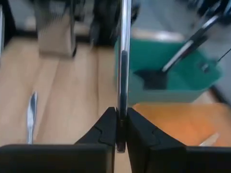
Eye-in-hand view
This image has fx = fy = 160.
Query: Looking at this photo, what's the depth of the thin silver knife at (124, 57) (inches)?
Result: 3in.
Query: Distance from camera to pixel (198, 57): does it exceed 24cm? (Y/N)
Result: Y.
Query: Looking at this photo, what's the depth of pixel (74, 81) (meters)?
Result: 0.47m.
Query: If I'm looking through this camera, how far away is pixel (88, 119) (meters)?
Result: 0.39m.
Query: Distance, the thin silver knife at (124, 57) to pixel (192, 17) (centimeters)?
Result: 384cm.
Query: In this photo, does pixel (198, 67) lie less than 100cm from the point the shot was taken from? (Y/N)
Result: Y.
